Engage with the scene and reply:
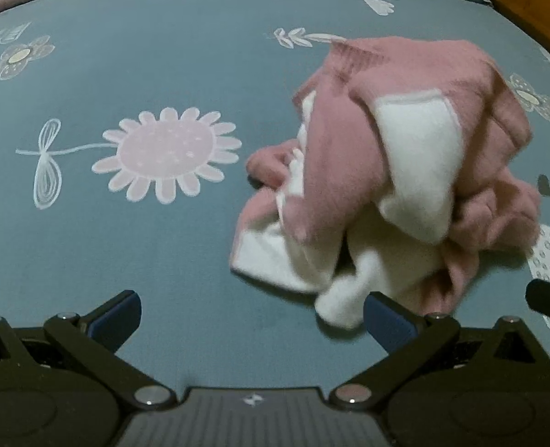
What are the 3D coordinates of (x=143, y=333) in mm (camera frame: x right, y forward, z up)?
(-89, 215, -76)

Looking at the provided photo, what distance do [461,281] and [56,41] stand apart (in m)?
0.734

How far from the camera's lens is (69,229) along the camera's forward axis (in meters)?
0.257

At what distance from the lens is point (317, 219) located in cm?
18.6

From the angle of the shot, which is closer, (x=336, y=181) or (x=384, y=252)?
(x=336, y=181)

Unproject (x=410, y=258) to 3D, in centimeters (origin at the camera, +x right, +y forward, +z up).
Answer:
(8.9, 21.2, -2.3)

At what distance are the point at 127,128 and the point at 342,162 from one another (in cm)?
26.0

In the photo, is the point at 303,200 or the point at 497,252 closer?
the point at 303,200

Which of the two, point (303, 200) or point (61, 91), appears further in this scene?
point (61, 91)

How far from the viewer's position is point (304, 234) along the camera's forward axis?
195 mm

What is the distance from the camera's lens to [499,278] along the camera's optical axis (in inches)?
9.91

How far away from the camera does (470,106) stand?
15.3cm

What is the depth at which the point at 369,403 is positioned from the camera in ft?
0.196

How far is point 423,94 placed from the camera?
0.156 metres

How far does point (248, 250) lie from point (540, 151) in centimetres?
41.6

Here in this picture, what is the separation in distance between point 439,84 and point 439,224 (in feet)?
0.247

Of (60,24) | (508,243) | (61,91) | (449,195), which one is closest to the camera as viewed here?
(449,195)

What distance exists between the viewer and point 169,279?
240mm

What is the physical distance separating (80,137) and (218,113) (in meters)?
0.157

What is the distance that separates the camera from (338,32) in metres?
0.497

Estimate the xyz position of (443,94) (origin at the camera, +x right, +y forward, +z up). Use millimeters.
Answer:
(88, 153, 65)

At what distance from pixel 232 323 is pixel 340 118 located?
5.83 inches

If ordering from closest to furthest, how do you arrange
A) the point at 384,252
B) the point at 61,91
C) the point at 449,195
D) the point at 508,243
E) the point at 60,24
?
the point at 449,195 → the point at 384,252 → the point at 508,243 → the point at 61,91 → the point at 60,24
